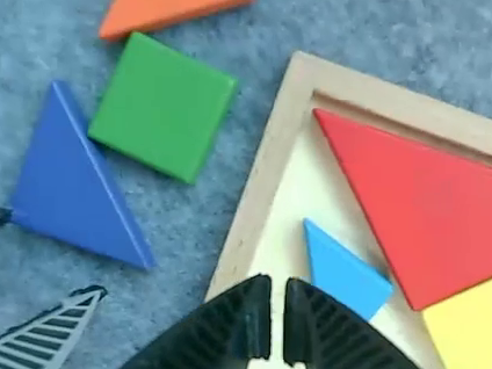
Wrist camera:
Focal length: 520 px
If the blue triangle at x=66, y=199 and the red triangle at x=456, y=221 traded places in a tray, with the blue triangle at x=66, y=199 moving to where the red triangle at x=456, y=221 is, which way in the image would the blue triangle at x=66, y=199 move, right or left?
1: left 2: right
2
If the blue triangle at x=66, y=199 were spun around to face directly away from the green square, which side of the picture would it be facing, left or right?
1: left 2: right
1
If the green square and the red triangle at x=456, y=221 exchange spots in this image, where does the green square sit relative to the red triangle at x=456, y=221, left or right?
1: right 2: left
1
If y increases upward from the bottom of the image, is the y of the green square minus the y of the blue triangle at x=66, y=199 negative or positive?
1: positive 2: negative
1
